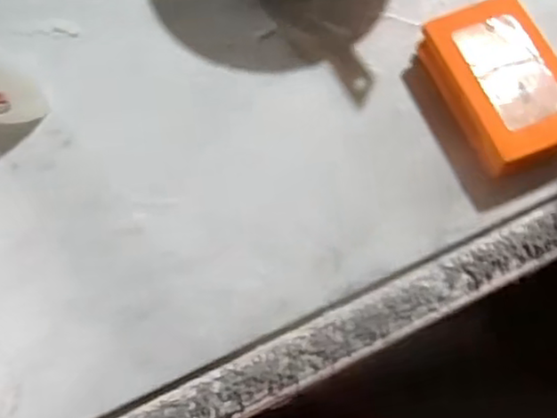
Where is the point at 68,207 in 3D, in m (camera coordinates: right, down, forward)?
(-0.109, -0.002, 0.357)

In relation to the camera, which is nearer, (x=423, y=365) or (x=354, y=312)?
(x=354, y=312)

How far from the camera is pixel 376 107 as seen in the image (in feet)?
1.21

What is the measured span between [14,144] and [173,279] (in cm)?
11.7

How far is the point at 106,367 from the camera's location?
0.33 m

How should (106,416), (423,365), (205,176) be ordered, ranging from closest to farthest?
1. (106,416)
2. (205,176)
3. (423,365)

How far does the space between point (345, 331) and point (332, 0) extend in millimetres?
196

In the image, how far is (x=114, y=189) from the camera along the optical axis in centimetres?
36.0

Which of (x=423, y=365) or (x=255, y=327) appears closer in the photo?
(x=255, y=327)

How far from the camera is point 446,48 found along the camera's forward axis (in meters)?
0.35

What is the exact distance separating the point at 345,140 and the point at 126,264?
5.21 inches

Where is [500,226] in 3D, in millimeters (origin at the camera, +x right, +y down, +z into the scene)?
(119, 9, 351)

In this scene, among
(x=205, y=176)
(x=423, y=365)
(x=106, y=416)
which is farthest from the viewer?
(x=423, y=365)

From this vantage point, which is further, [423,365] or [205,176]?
[423,365]

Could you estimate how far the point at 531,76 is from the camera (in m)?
0.34

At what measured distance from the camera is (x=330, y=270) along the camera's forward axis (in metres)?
0.34

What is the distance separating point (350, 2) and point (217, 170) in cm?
13.4

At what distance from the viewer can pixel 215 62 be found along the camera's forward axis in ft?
1.26

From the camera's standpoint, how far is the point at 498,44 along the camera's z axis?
34.5 centimetres

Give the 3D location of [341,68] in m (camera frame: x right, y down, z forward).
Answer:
(0.037, -0.082, 0.379)

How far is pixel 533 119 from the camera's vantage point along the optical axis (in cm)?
32.9

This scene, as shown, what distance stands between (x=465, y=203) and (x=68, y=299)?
20.7 cm

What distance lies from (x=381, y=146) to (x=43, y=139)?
186 millimetres
